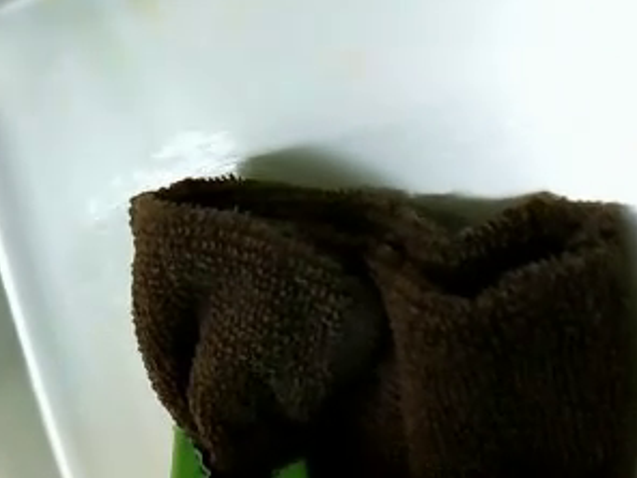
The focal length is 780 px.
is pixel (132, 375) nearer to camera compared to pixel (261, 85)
no
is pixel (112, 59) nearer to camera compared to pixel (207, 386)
no
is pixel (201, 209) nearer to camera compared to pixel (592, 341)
no
